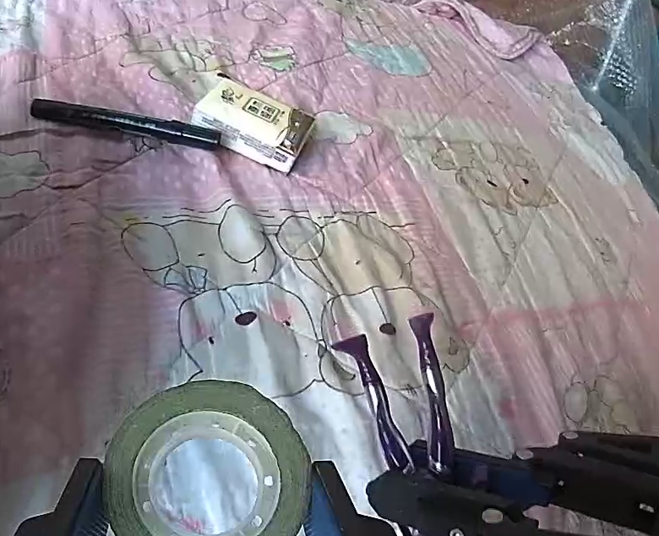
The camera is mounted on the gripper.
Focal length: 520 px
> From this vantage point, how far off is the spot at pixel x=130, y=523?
9.7 centimeters
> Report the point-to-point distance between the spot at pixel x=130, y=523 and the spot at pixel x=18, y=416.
13.8 centimeters
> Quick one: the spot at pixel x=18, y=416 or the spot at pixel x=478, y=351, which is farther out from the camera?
the spot at pixel x=478, y=351
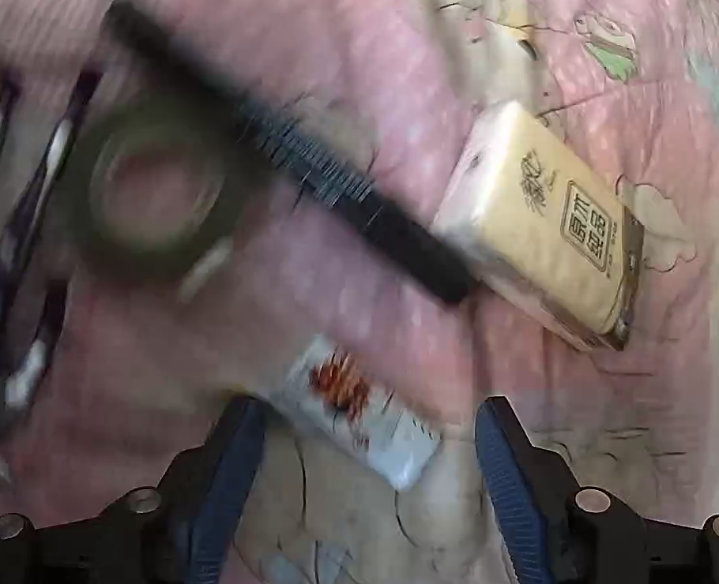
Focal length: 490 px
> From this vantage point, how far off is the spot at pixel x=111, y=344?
11.0 centimeters
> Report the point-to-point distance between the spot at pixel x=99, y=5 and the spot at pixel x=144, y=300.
9.7 centimeters
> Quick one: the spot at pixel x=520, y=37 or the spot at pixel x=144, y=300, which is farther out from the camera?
the spot at pixel x=520, y=37
